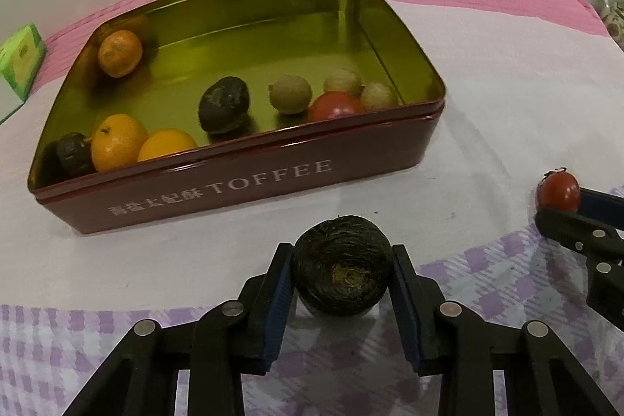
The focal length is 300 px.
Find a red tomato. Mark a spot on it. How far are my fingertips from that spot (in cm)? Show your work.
Where the fingertips would meet: at (339, 252), depth ≈ 13.1 cm
Red tomato: at (335, 105), depth ≈ 15.7 cm
Ahead = object depth - fingertip depth = 15.7 - 13.1 = 2.6 cm
Right of the fingertips ≈ -0.2 cm
Down from the fingertips ≈ -7.1 cm
Total distance = sqrt(ahead^2 + right^2 + down^2) = sqrt(2.6^2 + (-0.2)^2 + (-7.1)^2) = 7.6 cm
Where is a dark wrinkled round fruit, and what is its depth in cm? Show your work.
Location: (342, 262)
Opposite edges: (293, 275), (391, 258)
Size in pixels = sqrt((391 - 293)^2 + (275 - 258)^2) = 99 px
Actual size ≈ 3.7 cm
Distance from the camera = focal length * actual size / size in pixels = 300 * 3.7 / 99 = 11.2 cm
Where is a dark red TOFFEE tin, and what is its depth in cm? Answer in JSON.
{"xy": [251, 185], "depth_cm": 14.2}
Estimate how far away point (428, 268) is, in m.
0.141
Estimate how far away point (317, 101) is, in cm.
16.1
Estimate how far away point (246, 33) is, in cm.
23.5
